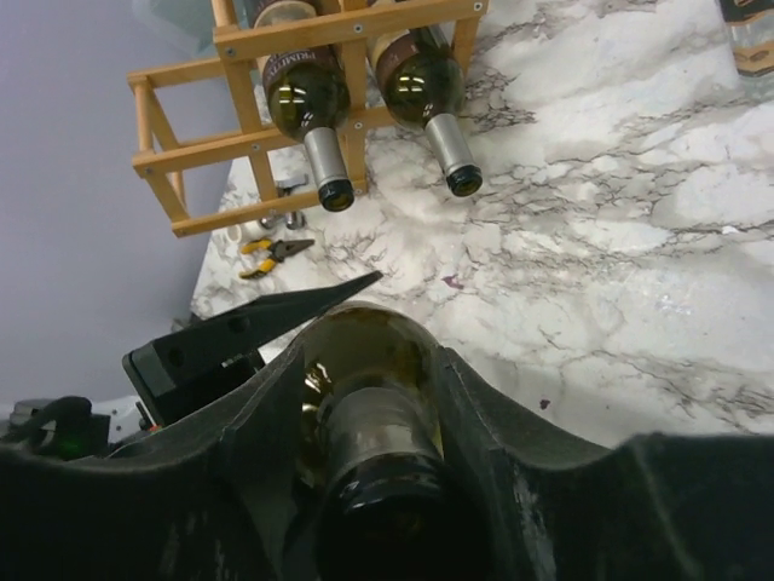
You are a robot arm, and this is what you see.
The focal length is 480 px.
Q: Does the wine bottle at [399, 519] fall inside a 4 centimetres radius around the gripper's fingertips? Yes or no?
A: no
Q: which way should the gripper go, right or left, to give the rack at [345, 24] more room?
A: right
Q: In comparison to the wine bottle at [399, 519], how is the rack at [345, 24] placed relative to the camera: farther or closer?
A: farther
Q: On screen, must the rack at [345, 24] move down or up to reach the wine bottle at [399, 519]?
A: down
